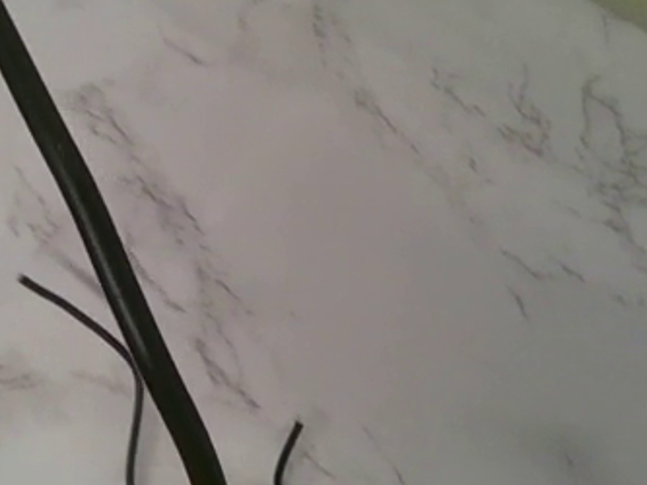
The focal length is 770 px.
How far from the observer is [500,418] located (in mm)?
255

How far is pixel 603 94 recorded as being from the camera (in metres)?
0.287

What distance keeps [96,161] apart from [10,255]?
0.139ft

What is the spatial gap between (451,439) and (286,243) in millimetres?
82

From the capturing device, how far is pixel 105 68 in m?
0.263

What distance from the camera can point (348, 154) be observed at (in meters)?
0.268

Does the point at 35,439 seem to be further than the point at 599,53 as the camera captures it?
No

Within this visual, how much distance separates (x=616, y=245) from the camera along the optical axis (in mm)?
274

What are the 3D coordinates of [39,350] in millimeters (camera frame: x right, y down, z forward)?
(-91, 35, 238)

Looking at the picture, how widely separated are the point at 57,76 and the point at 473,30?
0.492ft

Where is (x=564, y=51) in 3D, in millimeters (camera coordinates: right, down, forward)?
(86, -69, 289)

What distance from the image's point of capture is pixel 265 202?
26.0 cm

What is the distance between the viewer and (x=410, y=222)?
0.266 metres

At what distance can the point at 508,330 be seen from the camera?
26.2 centimetres

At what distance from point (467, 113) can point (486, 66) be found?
0.065ft

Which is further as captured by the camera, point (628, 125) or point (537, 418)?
point (628, 125)

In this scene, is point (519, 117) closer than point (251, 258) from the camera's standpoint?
No

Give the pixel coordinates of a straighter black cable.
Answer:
(70,189)
